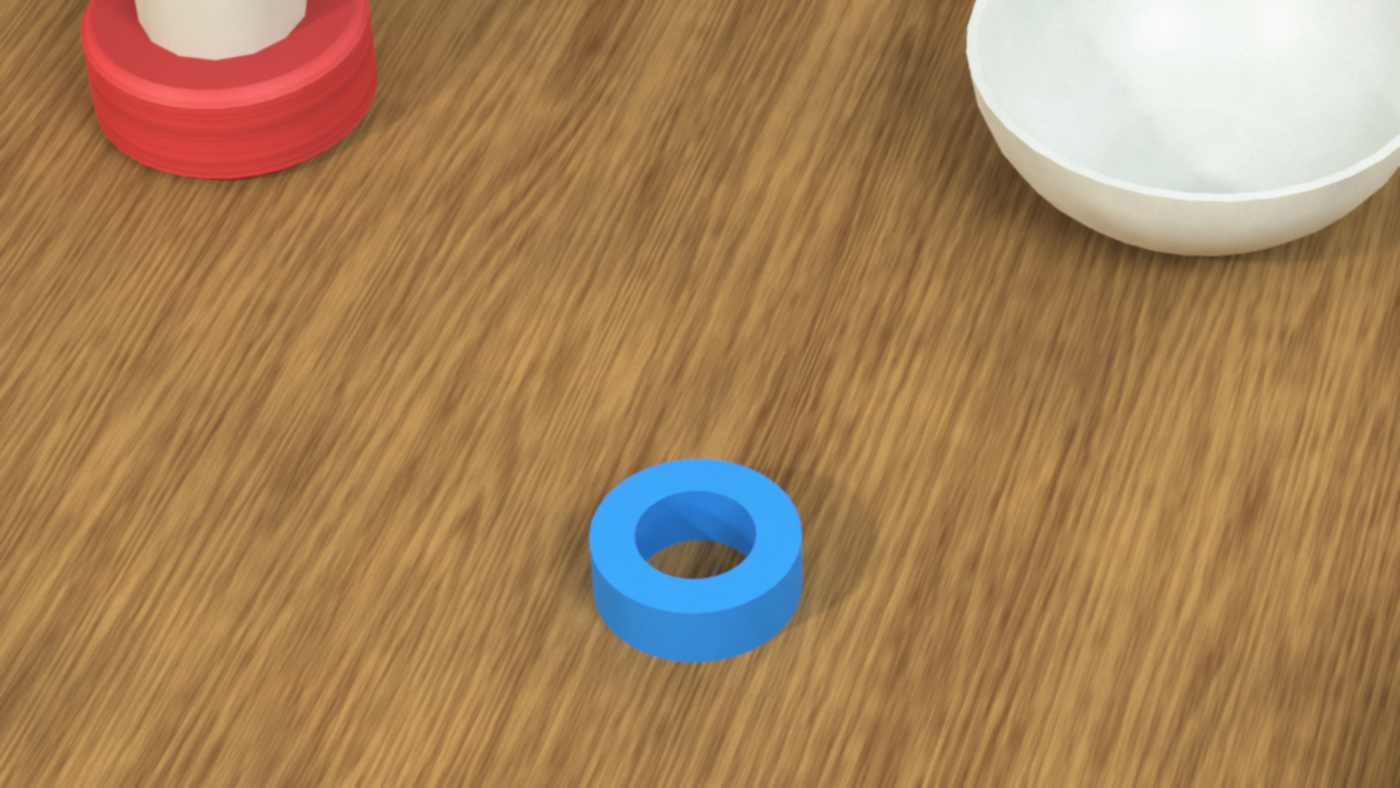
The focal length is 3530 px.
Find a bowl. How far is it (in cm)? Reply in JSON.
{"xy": [1193, 112], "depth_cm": 106.6}
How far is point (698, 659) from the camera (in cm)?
91.9
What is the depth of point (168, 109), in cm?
104.2
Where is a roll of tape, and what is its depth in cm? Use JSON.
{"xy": [705, 604], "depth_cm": 90.9}
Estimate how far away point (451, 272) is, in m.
1.031
